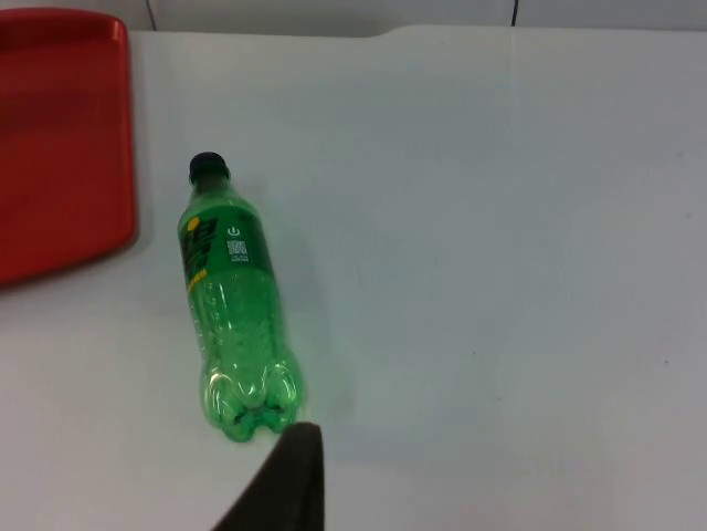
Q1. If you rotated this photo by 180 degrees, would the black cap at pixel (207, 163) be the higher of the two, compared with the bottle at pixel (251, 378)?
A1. no

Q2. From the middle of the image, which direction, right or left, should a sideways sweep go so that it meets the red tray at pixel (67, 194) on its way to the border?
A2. left

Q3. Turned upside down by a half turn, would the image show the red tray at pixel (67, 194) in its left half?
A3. no

